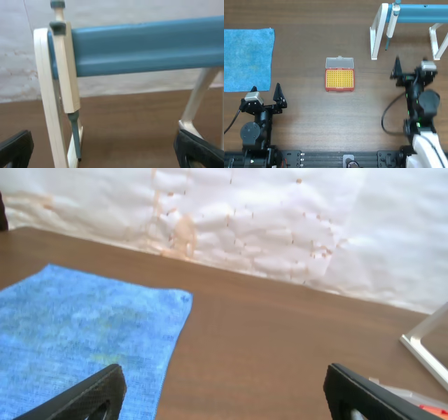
<question>Distance to the spot at [202, 6] exceeds distance to the pipette seen at [66, 74] by how much (m)?</question>
<answer>0.290 m.</answer>
<question>Guess how far the stand seen at [151, 44] is from the lens. Measure in m.</question>
<answer>0.220 m.</answer>
<question>Which one is closer to the lens, the spot at [27, 112] or the spot at [88, 50], in this image?</question>
<answer>The spot at [88, 50].</answer>
<question>How much is the distance from the pipette seen at [66, 74] to the stand seen at [151, 44] (m)?</question>
<answer>0.125 m.</answer>
<question>How far away does the spot at [189, 17] sit from the point where this was shot (m)?</question>
<answer>0.501 m.</answer>
<question>Can you tell me whether the spot at [219, 125] or the spot at [21, 151] is closer to the camera?</question>
<answer>The spot at [21, 151].</answer>
